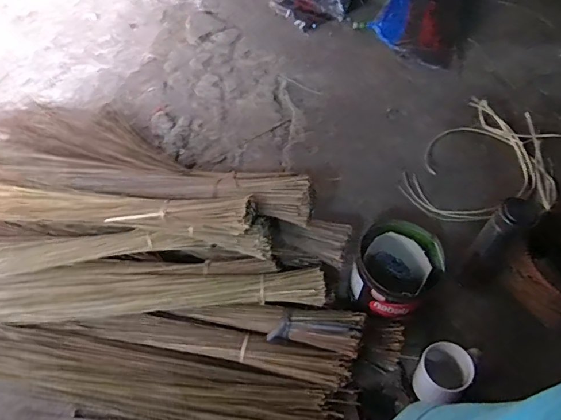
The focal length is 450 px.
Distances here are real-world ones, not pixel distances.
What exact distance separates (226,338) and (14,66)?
1592mm

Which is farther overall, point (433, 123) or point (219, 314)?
point (433, 123)

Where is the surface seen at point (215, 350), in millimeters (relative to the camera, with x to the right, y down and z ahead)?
(-112, 244, 789)

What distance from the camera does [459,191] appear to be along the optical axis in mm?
1032

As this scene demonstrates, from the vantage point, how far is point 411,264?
850 mm

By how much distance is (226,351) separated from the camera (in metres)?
0.79

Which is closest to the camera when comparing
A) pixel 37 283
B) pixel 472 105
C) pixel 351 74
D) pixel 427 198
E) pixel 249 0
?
pixel 37 283

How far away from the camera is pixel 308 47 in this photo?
136.2 cm

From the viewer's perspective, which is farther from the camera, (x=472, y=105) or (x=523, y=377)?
(x=472, y=105)

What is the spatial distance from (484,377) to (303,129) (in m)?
0.69

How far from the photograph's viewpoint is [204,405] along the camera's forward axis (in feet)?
2.47

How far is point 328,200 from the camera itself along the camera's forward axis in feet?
3.47

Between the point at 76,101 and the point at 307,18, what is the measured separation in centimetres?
87.3

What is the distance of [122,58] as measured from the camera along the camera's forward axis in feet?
6.05

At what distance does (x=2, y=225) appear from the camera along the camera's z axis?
36.19 inches

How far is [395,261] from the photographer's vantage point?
0.88m

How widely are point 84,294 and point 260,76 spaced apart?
0.77m

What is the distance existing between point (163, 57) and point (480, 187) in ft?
3.33

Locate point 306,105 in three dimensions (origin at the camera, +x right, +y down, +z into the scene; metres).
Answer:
(0.071, -0.281, 1.216)

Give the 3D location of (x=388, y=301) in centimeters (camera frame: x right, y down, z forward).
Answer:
(17.7, 15.0, 73.8)

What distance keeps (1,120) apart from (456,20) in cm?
136.6

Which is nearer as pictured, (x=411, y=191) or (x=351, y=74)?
(x=411, y=191)

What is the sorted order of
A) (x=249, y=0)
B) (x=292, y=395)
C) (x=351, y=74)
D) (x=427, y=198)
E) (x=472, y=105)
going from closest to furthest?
(x=292, y=395)
(x=427, y=198)
(x=472, y=105)
(x=351, y=74)
(x=249, y=0)
